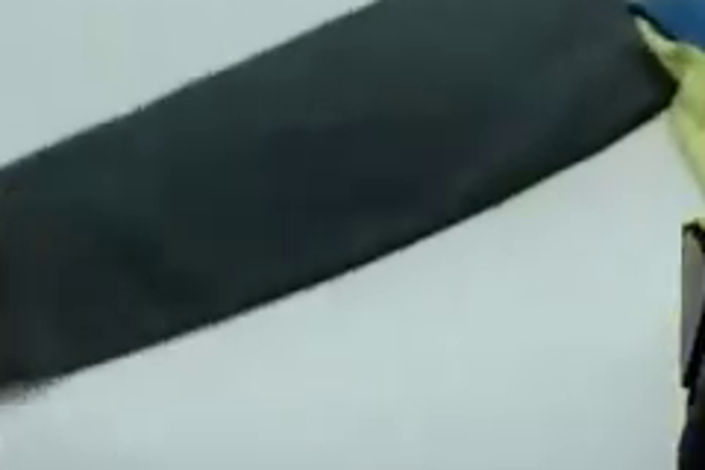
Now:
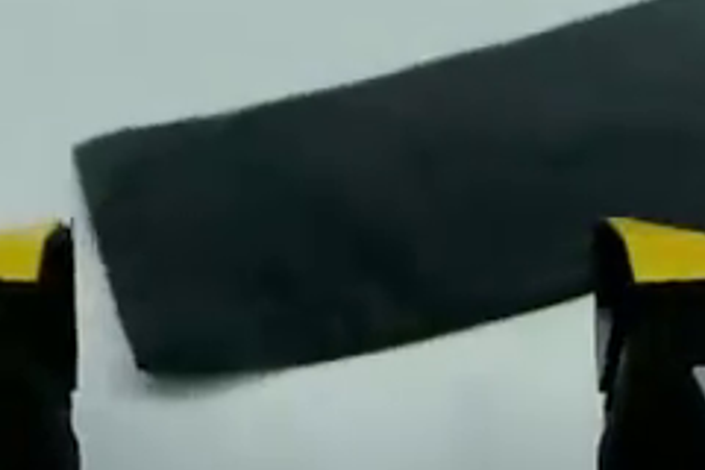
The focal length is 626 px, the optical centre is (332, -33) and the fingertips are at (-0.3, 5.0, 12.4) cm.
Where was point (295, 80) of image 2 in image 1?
[87, 113]
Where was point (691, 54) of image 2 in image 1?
[452, 32]
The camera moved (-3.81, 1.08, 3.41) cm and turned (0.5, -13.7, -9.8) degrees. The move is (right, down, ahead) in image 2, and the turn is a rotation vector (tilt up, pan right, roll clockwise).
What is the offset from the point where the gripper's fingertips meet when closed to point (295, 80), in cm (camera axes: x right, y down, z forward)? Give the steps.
Match in image 1: (87, 113)
Lens distortion: too large to triangulate
Depth by eye ≈ 21.9 cm
Right of the camera = (x − centre x) × depth ÷ focal length = (295 − 332) × 21.9 ÷ 626 = -1.3 cm
Down from the camera = (y − centre y) × depth ÷ focal length = (80 − (-33)) × 21.9 ÷ 626 = 4.0 cm
From the fingertips = (right, down, depth) − fingertips = (-1.3, 4.0, 21.9) − (-0.3, 5.0, 12.4) = (-1.0, -1.0, 9.5) cm
Between the fingers? no
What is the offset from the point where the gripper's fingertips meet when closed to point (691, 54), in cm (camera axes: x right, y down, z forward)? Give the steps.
Match in image 1: (452, 32)
Lens distortion: too large to triangulate
Depth by eye ≈ 24.1 cm
Right of the camera ≈ 15.8 cm
Down from the camera ≈ 3.8 cm
From the fingertips = (right, down, depth) − fingertips = (15.8, 3.8, 24.1) − (-0.3, 5.0, 12.4) = (16.1, -1.2, 11.7) cm
Between the fingers? no
